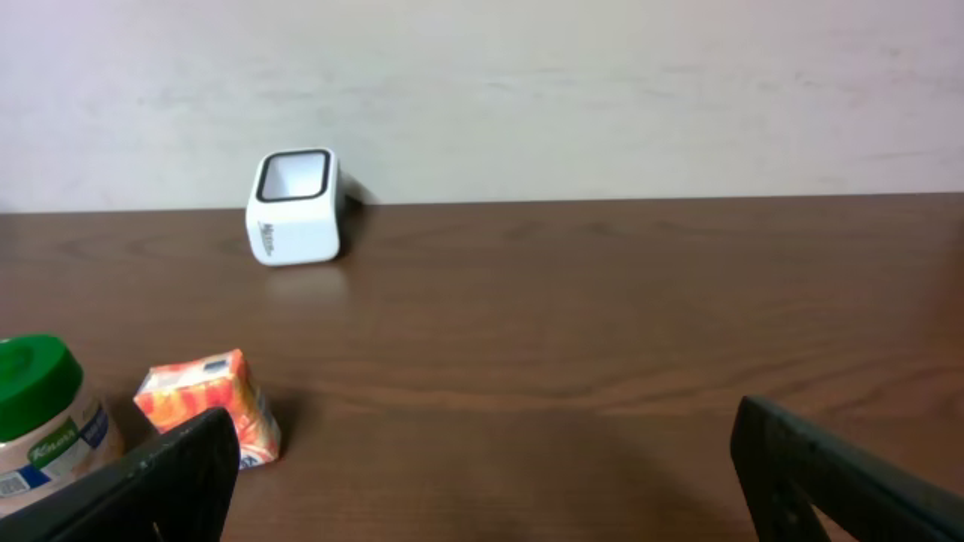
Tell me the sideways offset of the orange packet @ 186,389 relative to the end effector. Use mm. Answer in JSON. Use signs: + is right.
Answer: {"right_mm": -153}
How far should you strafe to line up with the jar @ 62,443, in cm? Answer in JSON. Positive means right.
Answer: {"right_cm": -22.5}
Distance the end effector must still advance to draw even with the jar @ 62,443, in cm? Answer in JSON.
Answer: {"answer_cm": 12.5}
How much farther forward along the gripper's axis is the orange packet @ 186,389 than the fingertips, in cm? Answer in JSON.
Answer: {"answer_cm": 13.2}
